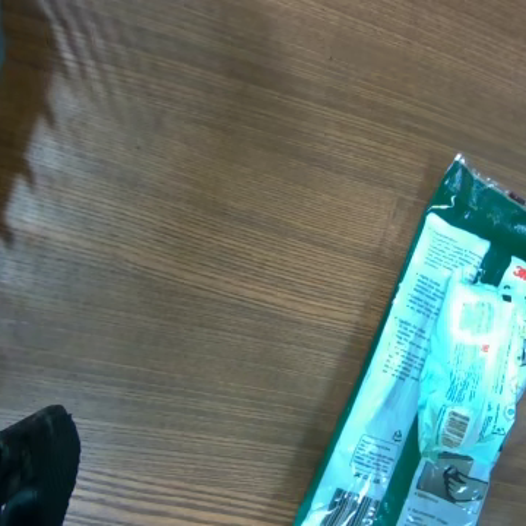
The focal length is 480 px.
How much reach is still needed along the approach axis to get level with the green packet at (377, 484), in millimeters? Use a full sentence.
The forward distance from the fingertips along the approach axis to the green packet at (377, 484) is 146 mm.

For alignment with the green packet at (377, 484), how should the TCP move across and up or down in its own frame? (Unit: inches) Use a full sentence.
The in-plane displacement from the gripper axis to the green packet at (377, 484) amounts to 1.4 in to the right and 7.7 in down.

